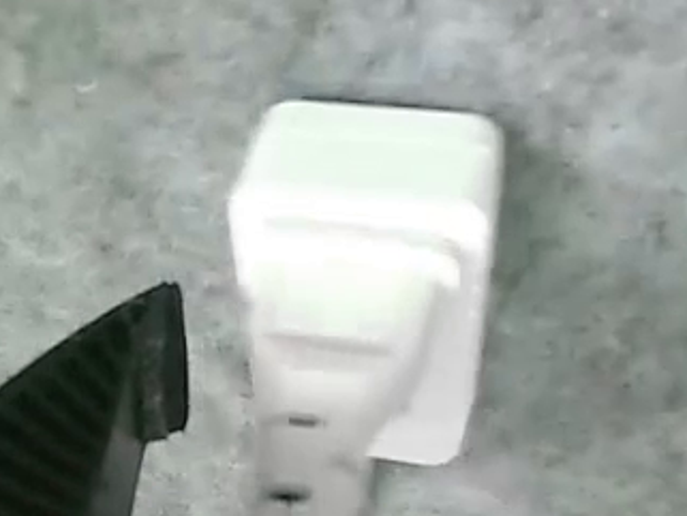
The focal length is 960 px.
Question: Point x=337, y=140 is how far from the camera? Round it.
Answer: about 11 centimeters

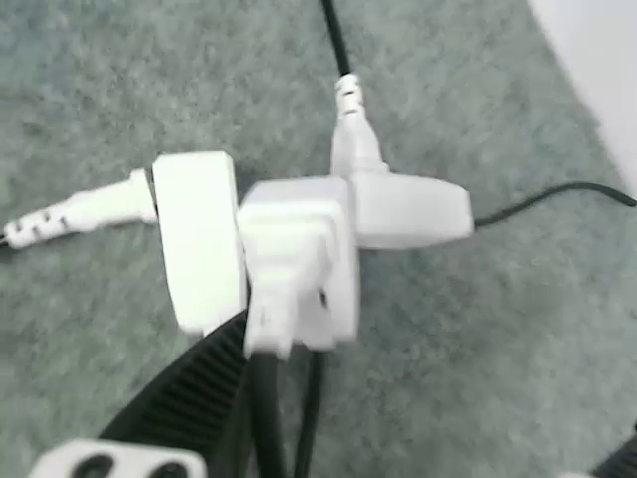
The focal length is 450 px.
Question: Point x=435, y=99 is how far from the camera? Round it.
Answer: about 17 centimeters

